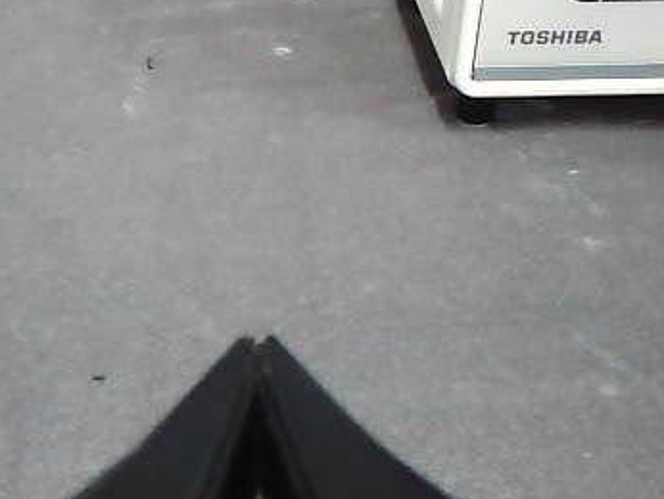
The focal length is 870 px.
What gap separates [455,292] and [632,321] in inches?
2.38

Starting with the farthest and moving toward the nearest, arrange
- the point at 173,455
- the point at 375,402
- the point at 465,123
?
the point at 465,123 > the point at 375,402 > the point at 173,455

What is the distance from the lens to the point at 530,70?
0.394m

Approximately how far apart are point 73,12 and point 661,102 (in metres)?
0.337

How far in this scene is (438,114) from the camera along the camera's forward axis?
0.431 meters

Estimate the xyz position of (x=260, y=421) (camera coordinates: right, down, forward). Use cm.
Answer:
(-0.9, 2.2, 11.1)

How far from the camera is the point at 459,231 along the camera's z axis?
0.356 m

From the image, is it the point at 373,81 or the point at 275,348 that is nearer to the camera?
the point at 275,348

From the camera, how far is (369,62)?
477 mm

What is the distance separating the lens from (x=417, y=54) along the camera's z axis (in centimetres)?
48.6

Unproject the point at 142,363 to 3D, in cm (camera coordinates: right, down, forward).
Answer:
(-6.3, 3.8, 28.7)

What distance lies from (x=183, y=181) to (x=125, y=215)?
3.4cm

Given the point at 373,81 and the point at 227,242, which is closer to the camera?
the point at 227,242

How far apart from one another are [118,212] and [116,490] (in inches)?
10.94

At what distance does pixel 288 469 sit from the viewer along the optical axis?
0.094 metres

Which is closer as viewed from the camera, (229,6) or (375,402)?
(375,402)

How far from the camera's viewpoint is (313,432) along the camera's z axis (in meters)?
0.100

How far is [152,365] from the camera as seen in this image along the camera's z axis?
287 mm

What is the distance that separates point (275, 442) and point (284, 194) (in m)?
0.271

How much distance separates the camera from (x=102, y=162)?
38.4 centimetres

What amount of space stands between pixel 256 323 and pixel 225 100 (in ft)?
0.542

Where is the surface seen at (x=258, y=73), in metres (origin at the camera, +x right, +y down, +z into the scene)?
(-0.039, -0.094, 0.459)

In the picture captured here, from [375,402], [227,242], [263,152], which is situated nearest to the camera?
[375,402]
